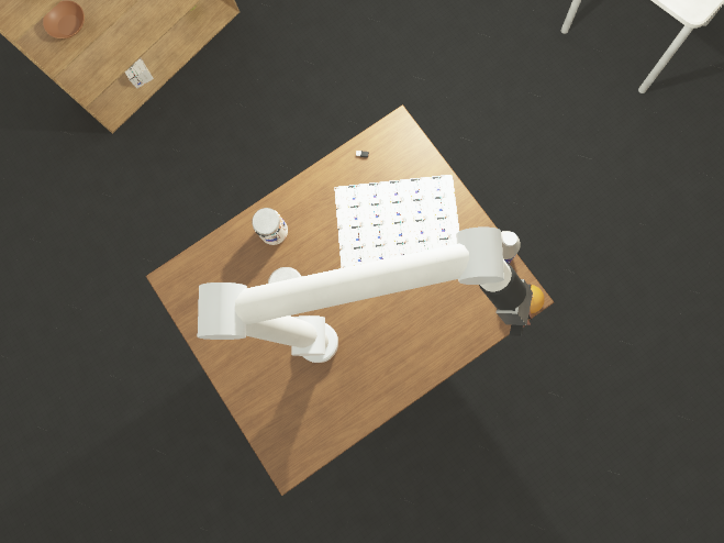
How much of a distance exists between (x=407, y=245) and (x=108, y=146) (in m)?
1.518

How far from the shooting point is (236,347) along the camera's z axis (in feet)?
5.023

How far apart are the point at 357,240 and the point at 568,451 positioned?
1.155 meters

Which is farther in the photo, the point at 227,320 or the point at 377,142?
the point at 377,142

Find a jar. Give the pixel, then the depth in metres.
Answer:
[269,225], 1.484 metres

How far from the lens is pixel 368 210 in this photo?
1.575m

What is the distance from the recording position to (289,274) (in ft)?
4.992

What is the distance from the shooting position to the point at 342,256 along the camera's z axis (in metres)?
1.556

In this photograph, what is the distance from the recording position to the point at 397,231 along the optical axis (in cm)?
155.9

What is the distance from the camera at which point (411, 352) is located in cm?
149.7

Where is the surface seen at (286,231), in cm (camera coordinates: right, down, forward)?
(-18.6, -9.8, 155.6)

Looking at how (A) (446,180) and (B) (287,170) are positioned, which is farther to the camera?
(B) (287,170)

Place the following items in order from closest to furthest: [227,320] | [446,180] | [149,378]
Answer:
[227,320], [446,180], [149,378]

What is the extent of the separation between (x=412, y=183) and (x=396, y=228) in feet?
0.405

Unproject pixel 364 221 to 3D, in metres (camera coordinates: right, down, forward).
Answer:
(0.006, -0.124, 1.570)

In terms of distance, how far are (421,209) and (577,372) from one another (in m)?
1.011

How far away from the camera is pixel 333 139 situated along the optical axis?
2.440 meters

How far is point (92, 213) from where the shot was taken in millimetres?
2451
